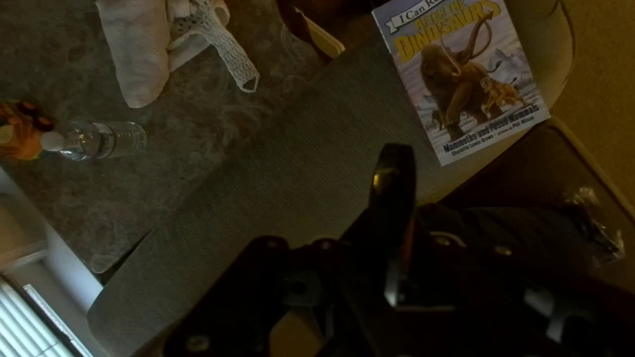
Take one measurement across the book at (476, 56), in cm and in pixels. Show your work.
Actual size ≈ 15.4 cm
Endpoints: (406, 88), (518, 38)
Size in pixels = sqrt((518 - 406)^2 + (88 - 38)^2) = 123 px
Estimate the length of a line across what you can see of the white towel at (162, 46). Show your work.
Actual size ≈ 21.3 cm
Endpoints: (111, 54), (233, 37)
Size in pixels = sqrt((233 - 111)^2 + (54 - 37)^2) = 123 px
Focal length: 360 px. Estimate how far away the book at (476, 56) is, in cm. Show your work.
Depth = focal length * actual size / size in pixels = 360 * 15.4 / 123 = 45.1 cm
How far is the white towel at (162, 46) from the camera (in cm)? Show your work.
Depth = focal length * actual size / size in pixels = 360 * 21.3 / 123 = 62.3 cm
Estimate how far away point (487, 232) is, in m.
0.56
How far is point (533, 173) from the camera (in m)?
0.69
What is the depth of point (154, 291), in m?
0.57
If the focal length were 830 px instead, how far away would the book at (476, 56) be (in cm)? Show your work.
Depth = focal length * actual size / size in pixels = 830 * 15.4 / 123 = 103.9 cm
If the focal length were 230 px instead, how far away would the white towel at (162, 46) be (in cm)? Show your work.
Depth = focal length * actual size / size in pixels = 230 * 21.3 / 123 = 39.8 cm
